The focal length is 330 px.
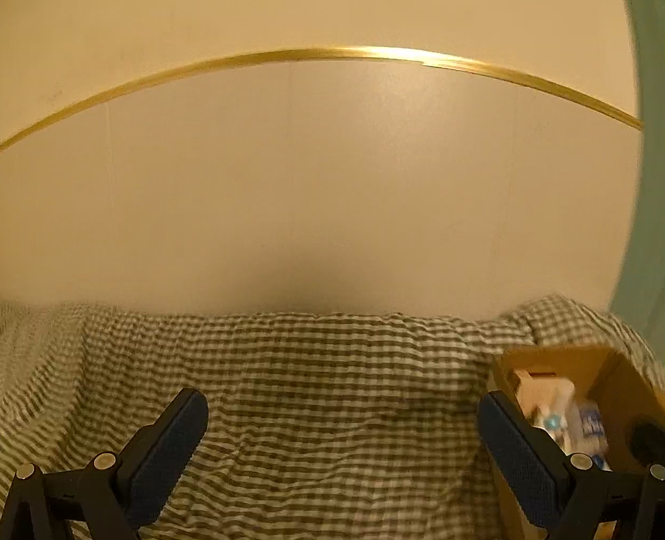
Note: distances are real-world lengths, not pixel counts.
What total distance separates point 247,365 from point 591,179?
0.694 metres

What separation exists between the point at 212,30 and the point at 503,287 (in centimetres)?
68.3

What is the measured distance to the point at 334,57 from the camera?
42.3 centimetres

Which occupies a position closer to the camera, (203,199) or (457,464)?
(457,464)

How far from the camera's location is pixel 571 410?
325mm

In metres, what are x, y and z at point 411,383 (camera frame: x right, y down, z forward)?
(0.119, 0.170, 0.463)

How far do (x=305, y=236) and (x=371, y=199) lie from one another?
0.123 meters

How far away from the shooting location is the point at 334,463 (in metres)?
0.377

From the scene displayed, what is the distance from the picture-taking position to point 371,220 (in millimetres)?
527

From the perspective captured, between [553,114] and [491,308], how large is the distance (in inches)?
15.50

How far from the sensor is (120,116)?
0.441 m

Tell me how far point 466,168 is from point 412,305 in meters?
0.261

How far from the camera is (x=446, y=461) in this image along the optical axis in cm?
37.0

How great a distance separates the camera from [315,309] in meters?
0.587

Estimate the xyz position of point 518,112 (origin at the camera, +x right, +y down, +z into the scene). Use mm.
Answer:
(310, -275, 448)

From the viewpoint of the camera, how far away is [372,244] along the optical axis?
542mm

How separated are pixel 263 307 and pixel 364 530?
409 mm

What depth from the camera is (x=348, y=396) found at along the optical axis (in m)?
0.461

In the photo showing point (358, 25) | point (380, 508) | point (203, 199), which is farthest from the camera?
point (203, 199)

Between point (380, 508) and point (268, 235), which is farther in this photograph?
point (268, 235)

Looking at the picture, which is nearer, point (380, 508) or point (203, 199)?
point (380, 508)

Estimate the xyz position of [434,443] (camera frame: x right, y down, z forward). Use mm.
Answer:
(141, 241, 398)

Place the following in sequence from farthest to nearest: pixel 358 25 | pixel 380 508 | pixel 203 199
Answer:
pixel 203 199, pixel 358 25, pixel 380 508
